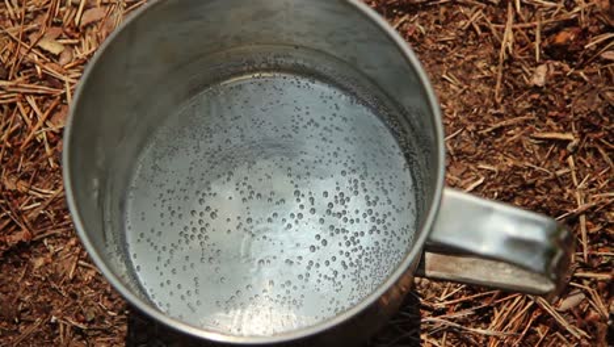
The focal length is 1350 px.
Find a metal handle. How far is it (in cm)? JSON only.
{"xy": [496, 246], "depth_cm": 30.8}
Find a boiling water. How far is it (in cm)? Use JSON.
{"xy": [269, 207], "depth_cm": 38.0}
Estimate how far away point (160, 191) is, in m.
0.383
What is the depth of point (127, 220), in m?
0.380
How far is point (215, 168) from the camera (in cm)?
38.5
